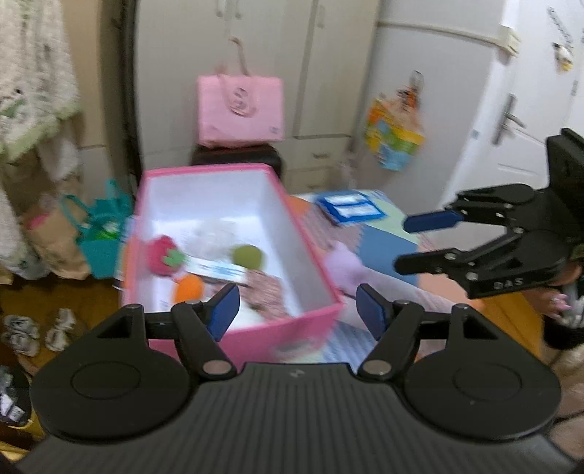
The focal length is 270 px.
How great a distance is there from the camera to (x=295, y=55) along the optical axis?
3.238ft

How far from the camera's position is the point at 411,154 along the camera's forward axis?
1.021m

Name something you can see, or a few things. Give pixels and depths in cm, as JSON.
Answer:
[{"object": "green ball", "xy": [249, 256], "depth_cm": 39.0}, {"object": "lilac plush", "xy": [345, 266], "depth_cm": 40.6}, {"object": "orange plush", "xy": [190, 288], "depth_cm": 32.0}, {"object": "pink open box", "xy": [256, 339], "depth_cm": 23.5}, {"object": "blue-framed packet", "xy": [350, 210], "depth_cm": 54.0}, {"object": "pink tote bag", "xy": [241, 109], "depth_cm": 93.1}]

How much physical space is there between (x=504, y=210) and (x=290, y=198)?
445 millimetres

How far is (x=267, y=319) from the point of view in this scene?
317 millimetres

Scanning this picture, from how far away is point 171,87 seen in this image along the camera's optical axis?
849 mm

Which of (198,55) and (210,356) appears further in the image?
(198,55)

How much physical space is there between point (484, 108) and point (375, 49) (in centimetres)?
68.1

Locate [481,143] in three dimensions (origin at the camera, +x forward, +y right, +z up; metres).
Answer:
(0.804, 0.693, 0.303)

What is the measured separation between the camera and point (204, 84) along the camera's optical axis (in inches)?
33.56

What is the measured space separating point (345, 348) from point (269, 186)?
276 millimetres

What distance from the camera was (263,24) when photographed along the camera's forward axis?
0.843 meters

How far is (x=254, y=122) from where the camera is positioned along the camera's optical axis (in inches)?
37.88

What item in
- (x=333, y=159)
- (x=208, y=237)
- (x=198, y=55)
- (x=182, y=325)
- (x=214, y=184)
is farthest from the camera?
(x=333, y=159)

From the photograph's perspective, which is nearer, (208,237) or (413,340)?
(413,340)

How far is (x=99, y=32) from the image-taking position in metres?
0.639

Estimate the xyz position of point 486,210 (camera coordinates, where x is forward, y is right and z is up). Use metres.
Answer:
(0.195, 0.168, 0.012)

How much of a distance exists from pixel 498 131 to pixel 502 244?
968 mm
